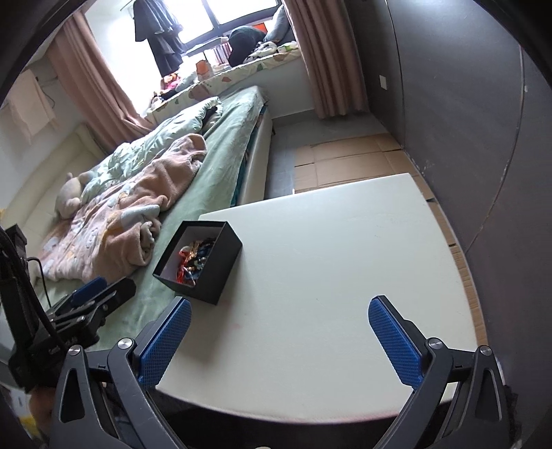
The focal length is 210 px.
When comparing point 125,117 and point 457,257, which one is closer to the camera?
point 457,257

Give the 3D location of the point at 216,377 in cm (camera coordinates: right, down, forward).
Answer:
(-8.2, 18.2, 22.5)

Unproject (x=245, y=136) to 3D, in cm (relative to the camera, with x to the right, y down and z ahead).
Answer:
(-15.0, -44.7, 86.3)

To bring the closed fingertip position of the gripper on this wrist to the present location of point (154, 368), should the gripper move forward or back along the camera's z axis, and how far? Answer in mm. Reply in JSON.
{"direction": "back", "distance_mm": 66}

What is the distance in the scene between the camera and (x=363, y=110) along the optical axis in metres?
1.403

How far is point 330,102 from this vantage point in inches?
51.98

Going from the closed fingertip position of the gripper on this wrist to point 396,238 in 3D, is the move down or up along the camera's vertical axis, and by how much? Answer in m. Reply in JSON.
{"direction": "up", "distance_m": 0.035}

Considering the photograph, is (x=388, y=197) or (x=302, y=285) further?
(x=388, y=197)

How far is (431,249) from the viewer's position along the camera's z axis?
9.20 inches

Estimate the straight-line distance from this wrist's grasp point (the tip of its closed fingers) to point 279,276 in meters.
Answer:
0.168

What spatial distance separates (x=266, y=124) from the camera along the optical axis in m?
1.303

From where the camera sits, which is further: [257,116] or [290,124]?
[290,124]

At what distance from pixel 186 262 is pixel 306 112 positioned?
1680mm

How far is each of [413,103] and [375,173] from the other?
0.434 m

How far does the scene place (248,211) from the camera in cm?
40.1

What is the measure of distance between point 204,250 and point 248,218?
106mm

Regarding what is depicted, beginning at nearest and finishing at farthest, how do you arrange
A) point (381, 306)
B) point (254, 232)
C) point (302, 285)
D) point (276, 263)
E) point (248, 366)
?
1. point (381, 306)
2. point (248, 366)
3. point (302, 285)
4. point (276, 263)
5. point (254, 232)

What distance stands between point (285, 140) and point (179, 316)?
1.588 m

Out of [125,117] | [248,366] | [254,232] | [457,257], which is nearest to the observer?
[248,366]

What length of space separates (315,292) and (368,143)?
1.229 m

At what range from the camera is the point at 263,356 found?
0.758 ft

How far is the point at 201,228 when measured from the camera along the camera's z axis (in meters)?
0.338

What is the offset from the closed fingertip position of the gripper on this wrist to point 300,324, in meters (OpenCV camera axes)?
(0.025, 0.069, 0.115)

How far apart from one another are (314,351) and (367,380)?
73mm

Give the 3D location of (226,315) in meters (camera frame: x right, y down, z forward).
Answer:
(-0.074, 0.110, 0.281)

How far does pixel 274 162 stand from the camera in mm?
1329

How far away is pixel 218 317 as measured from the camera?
0.282 m
